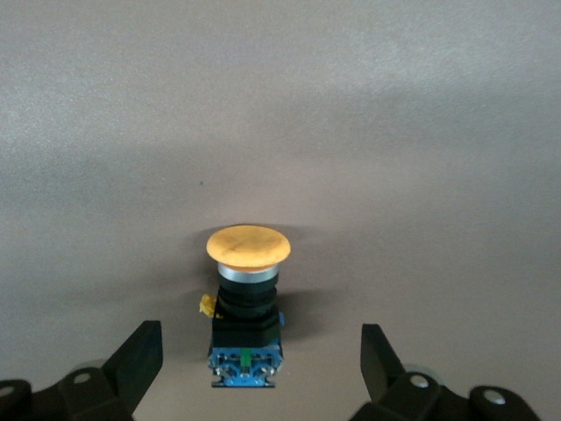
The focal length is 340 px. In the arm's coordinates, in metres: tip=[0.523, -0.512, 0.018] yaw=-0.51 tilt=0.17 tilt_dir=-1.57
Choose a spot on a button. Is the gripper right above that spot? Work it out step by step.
Button: at (247, 303)
Spot straight below the gripper: (262, 342)
Gap right in the picture ~ -0.005 m
Gap up in the picture ~ 0.023 m
Picture right, in the arm's axes = (cos(yaw), sin(yaw)) = (cos(-0.51), sin(-0.51)) = (0.873, -0.488)
Picture up, in the arm's axes = (-sin(yaw), cos(yaw)) = (0.488, 0.873)
Move = gap right * picture right + gap up * picture up = -0.005 * (0.873, -0.488) + 0.023 * (0.488, 0.873) = (0.007, 0.023) m
New position = tip + move = (0.523, -0.512) + (0.007, 0.023) = (0.530, -0.489) m
Distance to move = sqrt(0.007**2 + 0.023**2) = 0.024 m
Lined up (within 0.02 m)? 0.024 >= 0.02, so no
